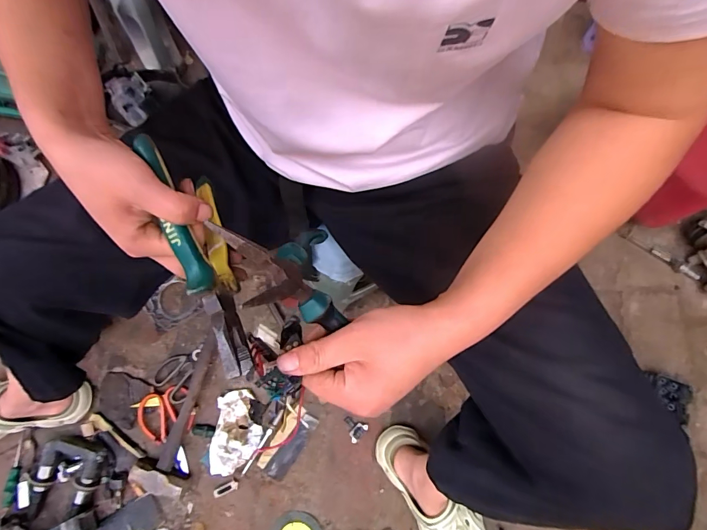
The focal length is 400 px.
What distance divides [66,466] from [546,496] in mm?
788

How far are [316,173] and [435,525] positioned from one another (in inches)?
23.80

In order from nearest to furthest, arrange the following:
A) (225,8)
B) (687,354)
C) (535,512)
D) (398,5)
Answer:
1. (398,5)
2. (225,8)
3. (535,512)
4. (687,354)

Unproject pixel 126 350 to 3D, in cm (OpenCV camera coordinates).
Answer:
(-47.9, 18.0, 78.9)

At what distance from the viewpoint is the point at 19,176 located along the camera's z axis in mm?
821

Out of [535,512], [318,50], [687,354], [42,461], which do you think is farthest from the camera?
[687,354]

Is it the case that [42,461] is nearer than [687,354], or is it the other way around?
[42,461]

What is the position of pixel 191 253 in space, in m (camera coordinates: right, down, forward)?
(-0.119, -0.009, 0.280)

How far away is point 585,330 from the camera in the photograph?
0.388 m

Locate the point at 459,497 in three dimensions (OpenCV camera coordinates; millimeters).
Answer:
(146, 330, 585)

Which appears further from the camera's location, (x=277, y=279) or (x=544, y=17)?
(x=277, y=279)

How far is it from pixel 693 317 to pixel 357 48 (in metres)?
1.005

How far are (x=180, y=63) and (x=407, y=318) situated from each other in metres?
0.999

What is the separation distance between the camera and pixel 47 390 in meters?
0.513

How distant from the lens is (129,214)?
26.3 cm

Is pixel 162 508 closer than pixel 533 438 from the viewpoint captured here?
No

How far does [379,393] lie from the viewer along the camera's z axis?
0.867 feet

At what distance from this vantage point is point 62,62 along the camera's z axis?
0.881ft

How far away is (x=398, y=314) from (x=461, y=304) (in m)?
0.042

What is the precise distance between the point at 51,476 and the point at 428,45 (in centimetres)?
91.2

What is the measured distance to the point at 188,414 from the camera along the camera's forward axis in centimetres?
73.1

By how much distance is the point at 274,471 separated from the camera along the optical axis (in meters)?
0.748

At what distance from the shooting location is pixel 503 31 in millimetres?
212
